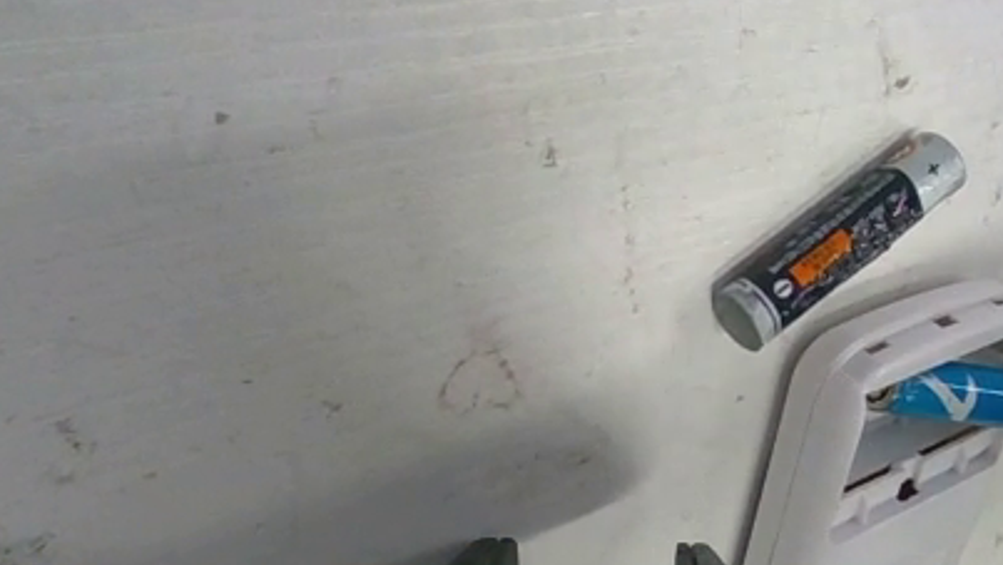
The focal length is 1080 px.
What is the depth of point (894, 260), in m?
0.17
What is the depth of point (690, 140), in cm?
13.1
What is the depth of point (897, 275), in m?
0.18
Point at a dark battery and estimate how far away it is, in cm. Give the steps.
Location: (842, 235)
Opposite edges: (725, 325), (955, 147)
Size in pixels = √((955 - 725)² + (325 - 147)²) = 291 px
Real size ≈ 4.3 cm
Distance = focal length · real size / size in pixels = 1080 · 4.3 / 291 = 16.0 cm
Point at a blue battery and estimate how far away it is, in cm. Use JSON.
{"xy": [989, 396], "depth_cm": 18.0}
